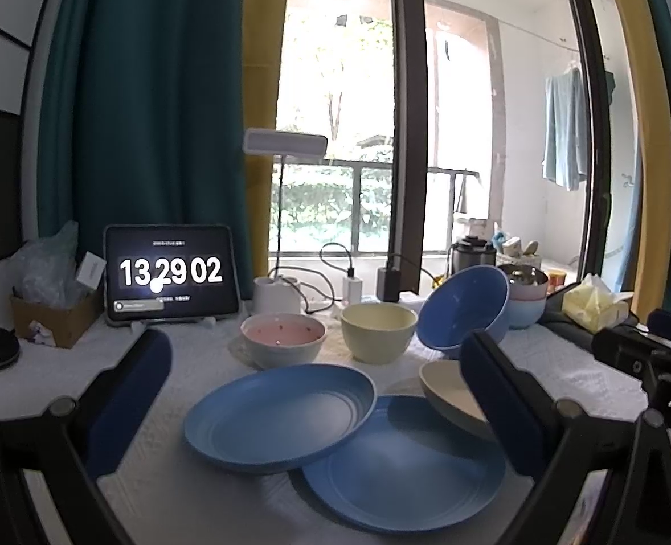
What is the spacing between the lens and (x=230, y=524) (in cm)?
21.3

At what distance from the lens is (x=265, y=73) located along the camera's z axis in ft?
1.834

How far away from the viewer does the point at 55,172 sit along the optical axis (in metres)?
0.477

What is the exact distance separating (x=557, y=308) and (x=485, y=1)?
263.1cm

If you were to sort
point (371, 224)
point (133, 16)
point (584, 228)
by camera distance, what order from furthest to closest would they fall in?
point (371, 224)
point (584, 228)
point (133, 16)

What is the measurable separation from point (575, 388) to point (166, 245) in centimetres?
70.2

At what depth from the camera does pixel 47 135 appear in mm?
432

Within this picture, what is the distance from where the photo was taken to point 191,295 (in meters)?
0.577

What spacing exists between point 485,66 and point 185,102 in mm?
2410

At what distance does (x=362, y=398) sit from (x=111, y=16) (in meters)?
0.753

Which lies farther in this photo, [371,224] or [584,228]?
[371,224]

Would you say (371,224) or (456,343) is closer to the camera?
(456,343)

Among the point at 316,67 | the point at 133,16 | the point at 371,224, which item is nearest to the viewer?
the point at 133,16

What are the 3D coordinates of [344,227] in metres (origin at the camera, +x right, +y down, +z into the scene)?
(0.060, -0.303, 2.346)

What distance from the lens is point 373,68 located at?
2036 millimetres

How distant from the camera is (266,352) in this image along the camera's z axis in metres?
0.428

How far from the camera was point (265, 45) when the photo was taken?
21.30 inches

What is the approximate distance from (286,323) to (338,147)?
186.2 cm

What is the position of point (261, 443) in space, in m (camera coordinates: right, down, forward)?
(-0.070, 0.173, 0.313)

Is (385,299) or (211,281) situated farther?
(385,299)

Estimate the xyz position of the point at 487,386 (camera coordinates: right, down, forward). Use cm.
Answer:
(4.6, 3.5, 9.5)

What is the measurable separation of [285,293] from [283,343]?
0.439 ft

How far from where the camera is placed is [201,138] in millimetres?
568
